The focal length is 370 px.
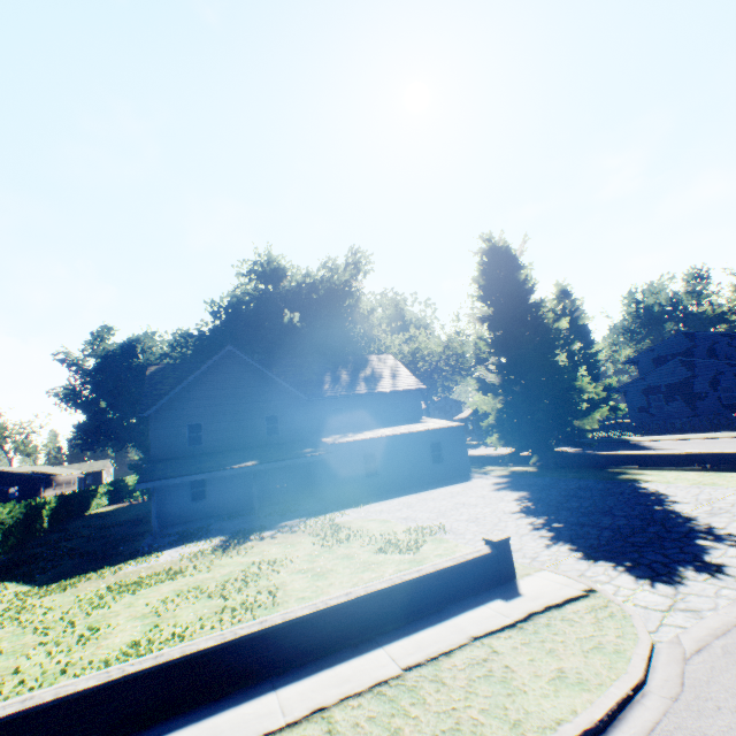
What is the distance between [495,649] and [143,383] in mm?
68326

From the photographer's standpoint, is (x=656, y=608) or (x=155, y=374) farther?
(x=155, y=374)

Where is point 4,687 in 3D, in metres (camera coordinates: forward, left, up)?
(6.86, 6.79, -5.95)

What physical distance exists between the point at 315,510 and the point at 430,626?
48.0 feet

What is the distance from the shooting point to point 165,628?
27.4ft

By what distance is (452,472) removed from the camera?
83.7 ft

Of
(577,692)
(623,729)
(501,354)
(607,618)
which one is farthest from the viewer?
(501,354)

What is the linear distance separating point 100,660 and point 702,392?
1738 inches

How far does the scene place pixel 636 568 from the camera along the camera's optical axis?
780 cm

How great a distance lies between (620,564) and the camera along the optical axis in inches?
320

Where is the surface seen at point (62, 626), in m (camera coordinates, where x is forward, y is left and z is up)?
(9.32, 7.73, -6.54)

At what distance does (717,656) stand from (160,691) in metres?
7.86

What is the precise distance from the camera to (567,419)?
22.5 meters

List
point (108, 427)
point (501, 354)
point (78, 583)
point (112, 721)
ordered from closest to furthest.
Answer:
point (112, 721) → point (78, 583) → point (501, 354) → point (108, 427)

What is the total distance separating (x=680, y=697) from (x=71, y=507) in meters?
45.6

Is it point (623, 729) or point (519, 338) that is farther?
point (519, 338)

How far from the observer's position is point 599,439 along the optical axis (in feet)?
115

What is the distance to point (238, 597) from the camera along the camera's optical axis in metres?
9.54

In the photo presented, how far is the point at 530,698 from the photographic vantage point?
4633mm

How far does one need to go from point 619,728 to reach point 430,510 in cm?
1237

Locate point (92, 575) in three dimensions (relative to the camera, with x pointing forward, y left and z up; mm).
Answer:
(13492, 10098, -7610)

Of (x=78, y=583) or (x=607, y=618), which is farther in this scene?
(x=78, y=583)

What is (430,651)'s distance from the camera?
5.91 meters
